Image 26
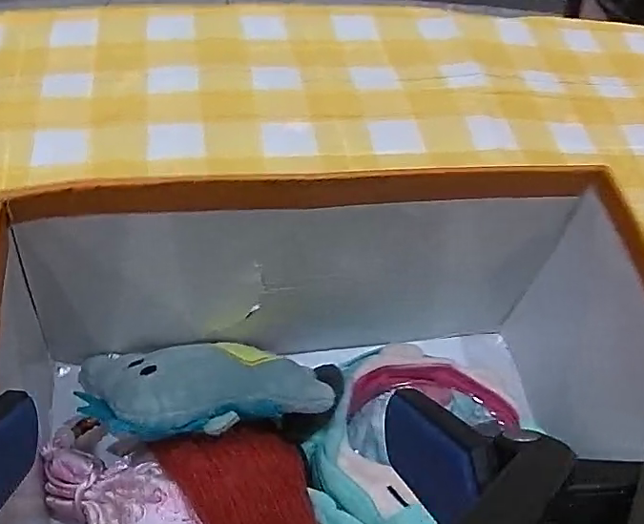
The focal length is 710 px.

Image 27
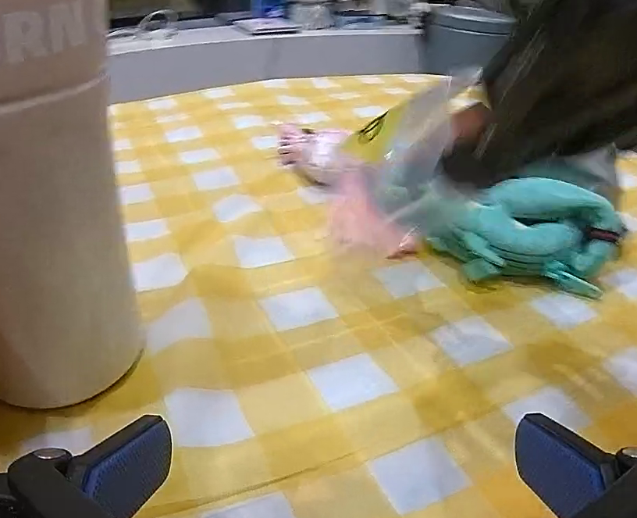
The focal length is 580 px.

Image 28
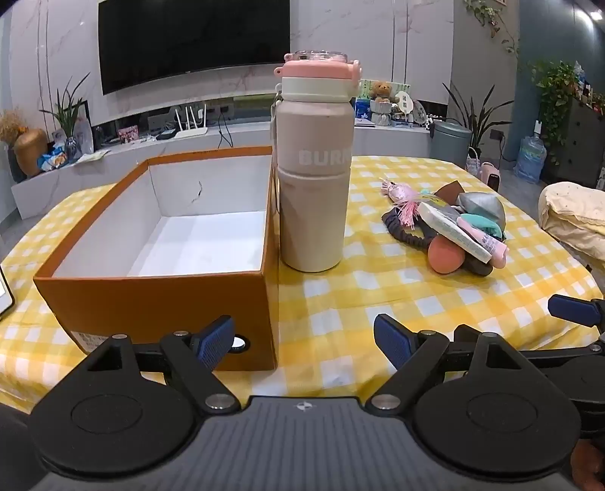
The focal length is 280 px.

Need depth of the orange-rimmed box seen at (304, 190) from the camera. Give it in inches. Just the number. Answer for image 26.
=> 8.3
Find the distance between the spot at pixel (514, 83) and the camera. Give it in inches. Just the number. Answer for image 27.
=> 5.6
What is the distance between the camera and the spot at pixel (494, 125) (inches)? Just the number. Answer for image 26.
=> 14.4
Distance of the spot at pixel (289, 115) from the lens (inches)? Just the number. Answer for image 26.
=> 13.6
